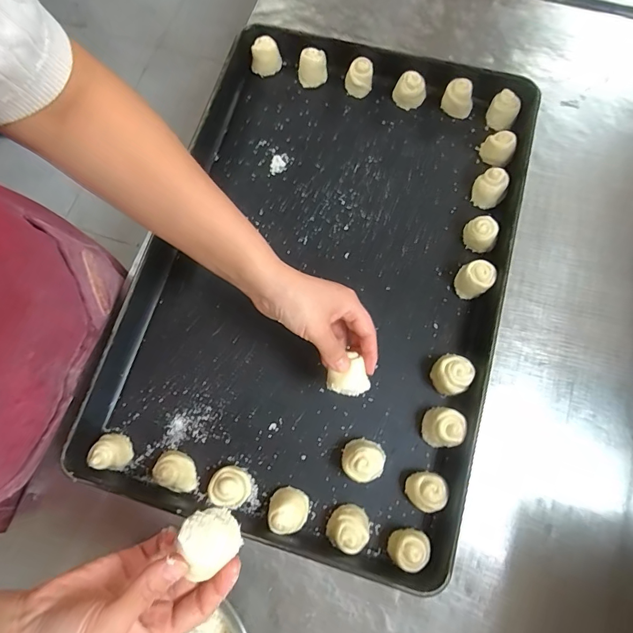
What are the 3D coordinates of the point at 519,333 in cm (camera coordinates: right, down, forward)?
(23.5, 2.0, 48.0)

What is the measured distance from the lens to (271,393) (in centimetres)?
47.2

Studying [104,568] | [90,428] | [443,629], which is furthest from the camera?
[90,428]

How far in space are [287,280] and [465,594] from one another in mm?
361

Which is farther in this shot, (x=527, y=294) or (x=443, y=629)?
(x=527, y=294)

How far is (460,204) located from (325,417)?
0.312 m

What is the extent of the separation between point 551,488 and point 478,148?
1.360 ft

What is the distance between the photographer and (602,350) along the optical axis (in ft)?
1.556

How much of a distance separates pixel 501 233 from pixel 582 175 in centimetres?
15.9

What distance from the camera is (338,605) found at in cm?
41.7

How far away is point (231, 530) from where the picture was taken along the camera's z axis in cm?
28.8

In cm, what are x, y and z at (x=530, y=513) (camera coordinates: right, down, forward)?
(22.6, 20.8, 43.7)

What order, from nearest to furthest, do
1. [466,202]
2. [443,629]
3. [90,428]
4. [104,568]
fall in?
1. [104,568]
2. [443,629]
3. [90,428]
4. [466,202]

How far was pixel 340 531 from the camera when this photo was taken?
1.319 feet

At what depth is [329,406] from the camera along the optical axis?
466mm

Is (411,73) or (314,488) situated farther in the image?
(411,73)

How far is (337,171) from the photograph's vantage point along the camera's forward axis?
0.545 metres

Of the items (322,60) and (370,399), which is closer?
(370,399)

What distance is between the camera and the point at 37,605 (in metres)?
0.266

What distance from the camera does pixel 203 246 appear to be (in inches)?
13.63

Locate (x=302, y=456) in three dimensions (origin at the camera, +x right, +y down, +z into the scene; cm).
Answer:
(-1.5, 15.2, 45.2)

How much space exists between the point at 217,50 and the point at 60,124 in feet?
5.479

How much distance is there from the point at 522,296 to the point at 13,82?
1.658 feet
